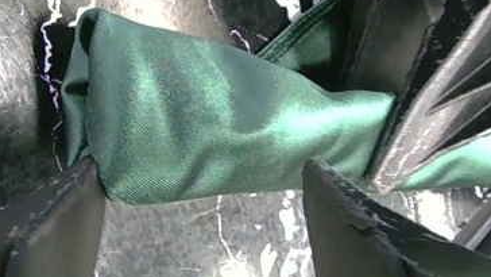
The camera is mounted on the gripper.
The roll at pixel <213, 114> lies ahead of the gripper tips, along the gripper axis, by 11 mm.
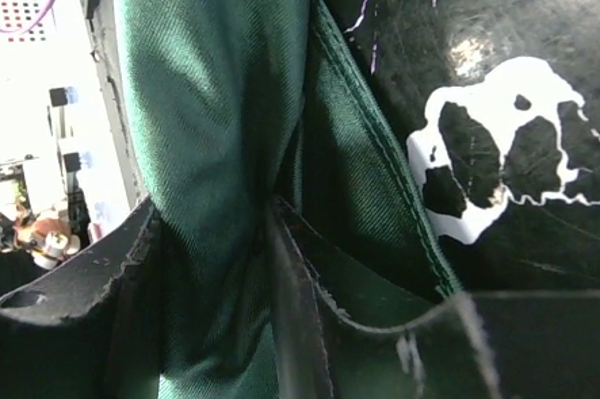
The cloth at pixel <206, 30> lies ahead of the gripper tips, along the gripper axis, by 10 mm.
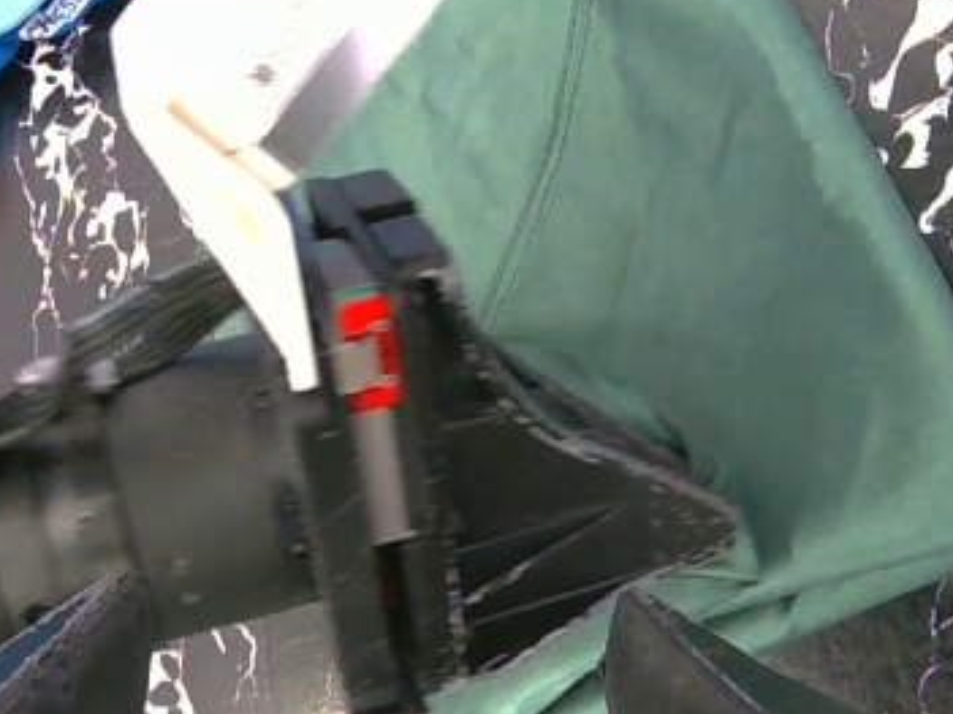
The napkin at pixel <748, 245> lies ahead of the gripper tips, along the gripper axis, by 161 mm.
